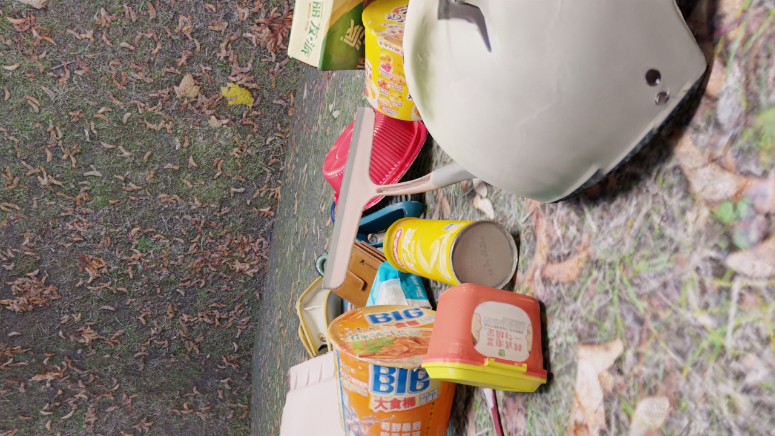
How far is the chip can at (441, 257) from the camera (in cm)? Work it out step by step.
Edges: (382, 246), (517, 256)
True size parallel to the image plane ≈ 14.8 cm
Size in the image = √((517 − 382)² + (256 − 246)²) = 135 px
Focal length ≈ 560 px
Distance = focal length × true size ÷ size in the image = 560 × 14.8 ÷ 135 = 61.4 cm
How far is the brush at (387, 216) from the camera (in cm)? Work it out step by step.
Edges: (359, 241), (415, 199)
True size parallel to the image plane ≈ 10.2 cm
Size in the image = √((415 − 359)² + (241 − 199)²) = 70 px
Distance = focal length × true size ÷ size in the image = 560 × 10.2 ÷ 70 = 81.6 cm
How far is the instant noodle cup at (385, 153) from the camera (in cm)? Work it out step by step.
Edges: (322, 173), (427, 131)
True size parallel to the image plane ≈ 16.7 cm
Size in the image = √((427 − 322)² + (173 − 131)²) = 113 px
Distance = focal length × true size ÷ size in the image = 560 × 16.7 ÷ 113 = 82.8 cm
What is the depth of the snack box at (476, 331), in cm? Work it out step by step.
Edges: (422, 357), (543, 357)
True size parallel to the image plane ≈ 10.2 cm
Size in the image = 543 − 422 = 121 px
Distance = focal length × true size ÷ size in the image = 560 × 10.2 ÷ 121 = 47.2 cm
